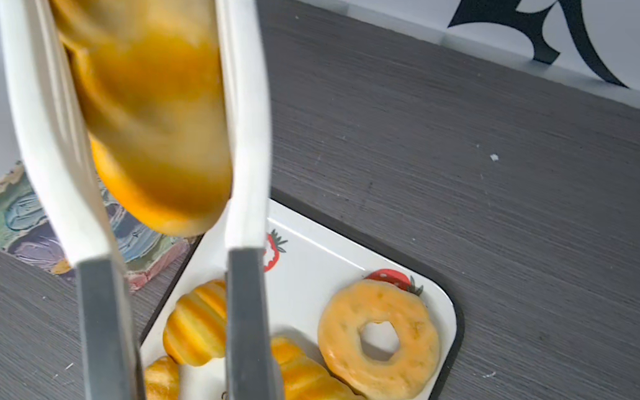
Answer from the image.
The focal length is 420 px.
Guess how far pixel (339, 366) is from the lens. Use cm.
39.2
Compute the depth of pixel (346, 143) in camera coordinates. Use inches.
20.1
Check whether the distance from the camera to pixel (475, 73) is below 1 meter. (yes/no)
yes
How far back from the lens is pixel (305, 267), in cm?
44.7
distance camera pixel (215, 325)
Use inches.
14.5
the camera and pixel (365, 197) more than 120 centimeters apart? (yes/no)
no
